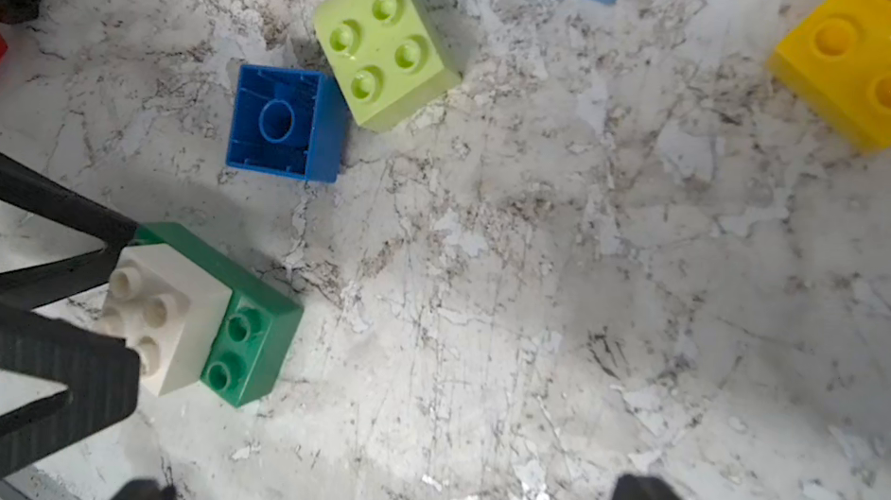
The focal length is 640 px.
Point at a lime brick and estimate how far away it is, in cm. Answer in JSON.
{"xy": [386, 43], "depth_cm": 19.3}
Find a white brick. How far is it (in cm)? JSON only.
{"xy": [164, 317], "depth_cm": 19.4}
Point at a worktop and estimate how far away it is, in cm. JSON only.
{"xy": [741, 331], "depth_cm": 16.7}
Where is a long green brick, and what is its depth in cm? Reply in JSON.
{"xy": [258, 345], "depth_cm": 20.2}
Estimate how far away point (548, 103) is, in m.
0.19
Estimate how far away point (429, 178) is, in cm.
20.5
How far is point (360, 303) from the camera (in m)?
0.21
